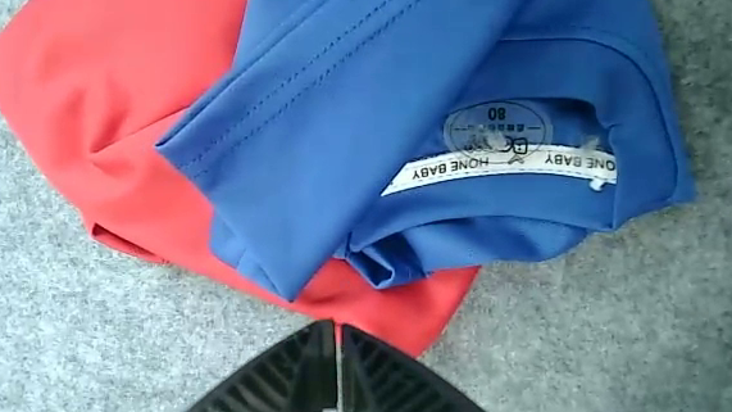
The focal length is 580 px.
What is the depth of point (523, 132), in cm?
20.1
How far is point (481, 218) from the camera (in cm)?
21.1
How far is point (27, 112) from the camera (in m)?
0.22
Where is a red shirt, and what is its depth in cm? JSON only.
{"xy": [101, 98], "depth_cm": 20.9}
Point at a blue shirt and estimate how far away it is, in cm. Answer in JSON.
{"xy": [383, 98], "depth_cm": 18.3}
